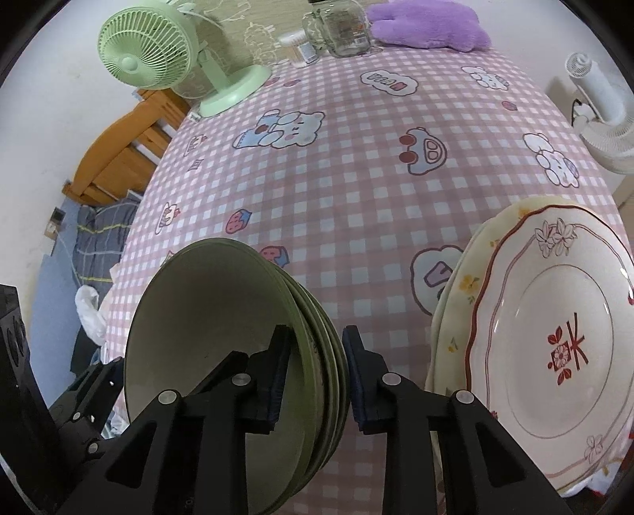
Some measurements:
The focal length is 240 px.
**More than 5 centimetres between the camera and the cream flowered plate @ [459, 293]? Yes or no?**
Yes

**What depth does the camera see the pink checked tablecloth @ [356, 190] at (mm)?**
203 millimetres

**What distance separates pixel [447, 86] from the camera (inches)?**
8.4 inches

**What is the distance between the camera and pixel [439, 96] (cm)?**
21.1 centimetres

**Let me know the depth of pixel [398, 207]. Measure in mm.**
185 millimetres

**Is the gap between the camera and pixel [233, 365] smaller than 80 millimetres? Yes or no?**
No

